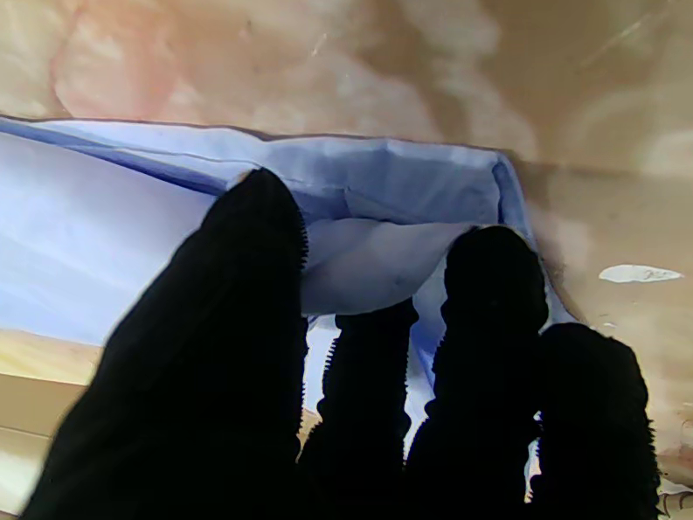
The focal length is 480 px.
Find the depth of the spot at (195, 45). Answer in millimeters.
Around 108 millimeters.
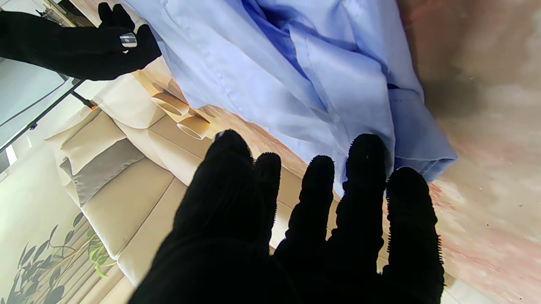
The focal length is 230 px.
Find the depth of the spot at (125, 85). Answer in millimeters.
Around 932 millimeters.
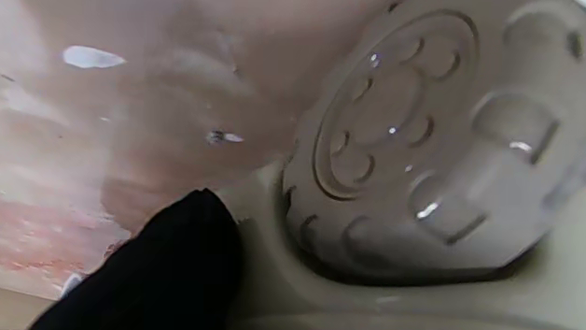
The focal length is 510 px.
Find the depth of the spot at (166, 127). Answer in millimeters.
Around 161 millimeters.
